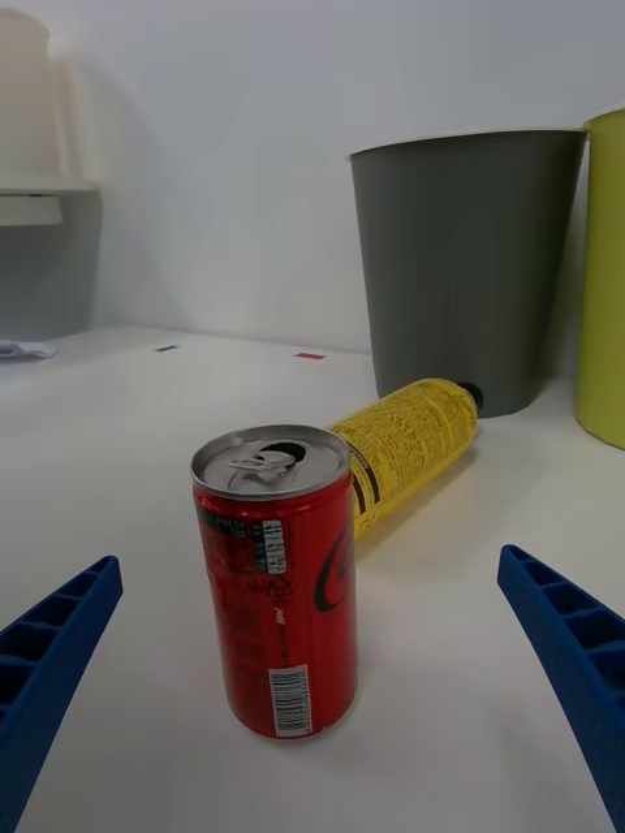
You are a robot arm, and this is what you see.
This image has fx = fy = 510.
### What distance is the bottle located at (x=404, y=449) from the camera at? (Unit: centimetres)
29.3 centimetres

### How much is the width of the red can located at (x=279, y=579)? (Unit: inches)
1.9 inches

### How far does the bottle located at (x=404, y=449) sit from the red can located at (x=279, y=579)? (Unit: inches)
6.2 inches

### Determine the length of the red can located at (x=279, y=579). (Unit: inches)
4.3 inches

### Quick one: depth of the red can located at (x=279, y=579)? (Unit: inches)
6.0 inches

